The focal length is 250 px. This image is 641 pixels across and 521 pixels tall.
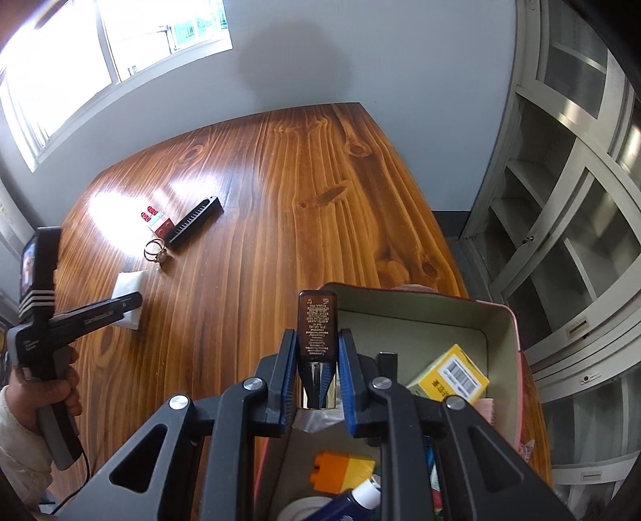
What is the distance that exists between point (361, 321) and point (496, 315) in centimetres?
13.0

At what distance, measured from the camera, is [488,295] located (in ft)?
3.18

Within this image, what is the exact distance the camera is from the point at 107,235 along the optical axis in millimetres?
365

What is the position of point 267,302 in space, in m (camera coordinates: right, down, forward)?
(-0.050, 0.029, 0.253)

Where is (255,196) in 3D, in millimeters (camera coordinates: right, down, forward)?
(-91, -117, 353)

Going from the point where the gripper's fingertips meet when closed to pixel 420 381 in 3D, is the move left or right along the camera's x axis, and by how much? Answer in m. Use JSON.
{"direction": "right", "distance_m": 0.070}

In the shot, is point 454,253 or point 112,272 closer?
point 112,272

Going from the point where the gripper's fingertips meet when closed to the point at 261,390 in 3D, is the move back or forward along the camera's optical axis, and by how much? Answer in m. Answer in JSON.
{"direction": "back", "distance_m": 0.054}

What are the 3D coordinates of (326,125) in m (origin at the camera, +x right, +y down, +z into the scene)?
(0.024, -0.336, 0.484)

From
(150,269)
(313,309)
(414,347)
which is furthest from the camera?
(150,269)

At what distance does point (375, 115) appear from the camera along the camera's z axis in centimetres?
67.1

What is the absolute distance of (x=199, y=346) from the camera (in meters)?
0.23

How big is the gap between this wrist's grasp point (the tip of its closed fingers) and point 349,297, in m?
0.09

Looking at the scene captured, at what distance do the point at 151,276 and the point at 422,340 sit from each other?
345mm

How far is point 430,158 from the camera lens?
0.81m

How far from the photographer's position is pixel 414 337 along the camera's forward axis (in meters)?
0.21

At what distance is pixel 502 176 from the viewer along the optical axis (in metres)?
0.81

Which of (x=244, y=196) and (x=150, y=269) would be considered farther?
(x=244, y=196)

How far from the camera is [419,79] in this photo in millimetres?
545

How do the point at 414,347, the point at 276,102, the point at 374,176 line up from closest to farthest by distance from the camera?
the point at 414,347
the point at 374,176
the point at 276,102

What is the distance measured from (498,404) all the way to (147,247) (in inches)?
19.19

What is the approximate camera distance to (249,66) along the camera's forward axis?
1.663 ft

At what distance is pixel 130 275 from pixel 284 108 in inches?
25.96

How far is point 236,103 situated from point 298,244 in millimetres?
625

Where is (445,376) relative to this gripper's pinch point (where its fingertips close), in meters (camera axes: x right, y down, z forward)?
(0.090, 0.035, 0.016)

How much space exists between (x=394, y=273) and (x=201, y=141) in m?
0.58

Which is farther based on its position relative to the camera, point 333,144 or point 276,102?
point 276,102
